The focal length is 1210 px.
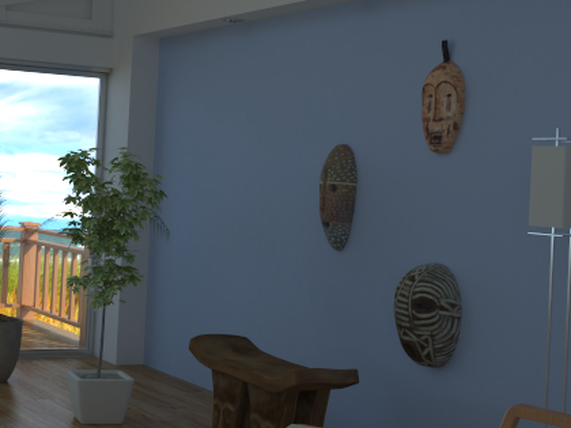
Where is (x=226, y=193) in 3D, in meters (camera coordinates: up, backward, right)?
(0.12, -7.20, -0.35)

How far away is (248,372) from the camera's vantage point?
539cm

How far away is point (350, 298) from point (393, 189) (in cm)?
63

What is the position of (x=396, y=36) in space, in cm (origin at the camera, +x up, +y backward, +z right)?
(85, -581, 53)

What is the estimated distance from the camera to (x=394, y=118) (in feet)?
19.0

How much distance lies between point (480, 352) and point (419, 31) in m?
1.50

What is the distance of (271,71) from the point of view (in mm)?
6796

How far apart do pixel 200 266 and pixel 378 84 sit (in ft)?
6.73

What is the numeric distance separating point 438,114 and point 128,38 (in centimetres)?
319

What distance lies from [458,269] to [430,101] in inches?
30.4

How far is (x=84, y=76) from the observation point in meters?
8.22

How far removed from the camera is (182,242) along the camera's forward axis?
302 inches

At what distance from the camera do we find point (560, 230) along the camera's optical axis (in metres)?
4.87

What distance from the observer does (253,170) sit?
22.7 feet

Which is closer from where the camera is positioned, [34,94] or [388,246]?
[388,246]

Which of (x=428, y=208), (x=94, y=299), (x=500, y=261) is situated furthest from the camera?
(x=94, y=299)

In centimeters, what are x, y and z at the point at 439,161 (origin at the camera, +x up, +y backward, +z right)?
(24, -551, 69)

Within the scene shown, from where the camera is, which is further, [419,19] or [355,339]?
[355,339]

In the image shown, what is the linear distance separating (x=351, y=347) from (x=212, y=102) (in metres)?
2.03

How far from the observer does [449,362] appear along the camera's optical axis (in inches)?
214

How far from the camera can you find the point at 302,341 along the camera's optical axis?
6.44 meters

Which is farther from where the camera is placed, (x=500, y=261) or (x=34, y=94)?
(x=34, y=94)

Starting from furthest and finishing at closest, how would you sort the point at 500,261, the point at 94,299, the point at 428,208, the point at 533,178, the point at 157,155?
the point at 157,155 > the point at 94,299 > the point at 428,208 > the point at 500,261 > the point at 533,178
